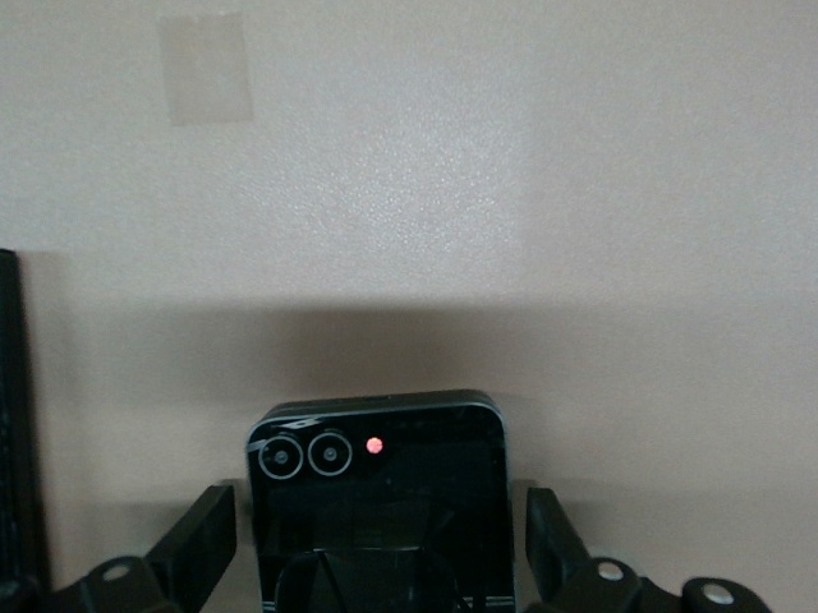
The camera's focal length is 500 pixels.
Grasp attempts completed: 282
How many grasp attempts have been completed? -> 282 grasp attempts
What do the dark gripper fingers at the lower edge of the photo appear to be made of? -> Black plastic
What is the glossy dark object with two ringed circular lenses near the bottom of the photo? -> It is a black mobile phone with two rear cameras.
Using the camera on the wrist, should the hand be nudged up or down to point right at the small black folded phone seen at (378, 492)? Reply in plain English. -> Go up.
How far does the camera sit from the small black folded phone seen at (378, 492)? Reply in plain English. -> That's 130mm.
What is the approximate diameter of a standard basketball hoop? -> A standard basketball hoop has an inner diameter of approximately 46 centimetres.
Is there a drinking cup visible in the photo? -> No, there is no drinking cup visible in the photo.
